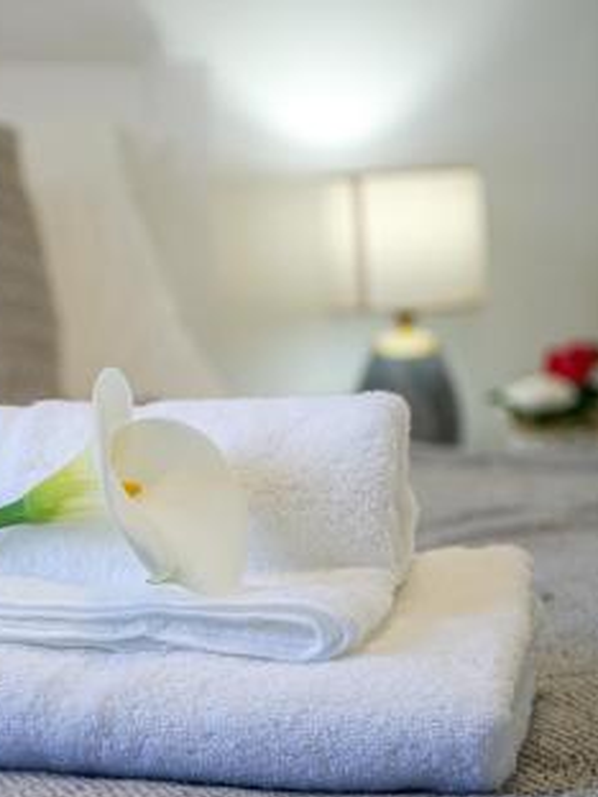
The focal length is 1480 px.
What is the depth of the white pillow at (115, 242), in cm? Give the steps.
Opposite edges: (95, 120), (145, 398)
Real span ~ 37.7 cm
Apparent span = sqrt((145 - 95)**2 + (398 - 120)**2) = 282 px
Distance = focal length * real span / apparent span = 1480 * 37.7 / 282 = 197.9 cm
